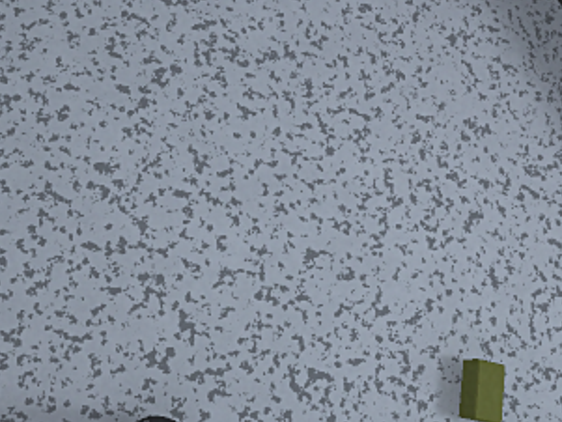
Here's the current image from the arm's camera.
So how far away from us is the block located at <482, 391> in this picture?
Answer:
It's about 61 cm away.
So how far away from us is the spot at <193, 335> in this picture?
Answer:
It's about 56 cm away.
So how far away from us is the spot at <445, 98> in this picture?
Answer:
It's about 73 cm away.
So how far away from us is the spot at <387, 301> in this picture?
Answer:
It's about 63 cm away.
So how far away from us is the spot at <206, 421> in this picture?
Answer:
It's about 54 cm away.
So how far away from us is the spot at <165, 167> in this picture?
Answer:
It's about 60 cm away.
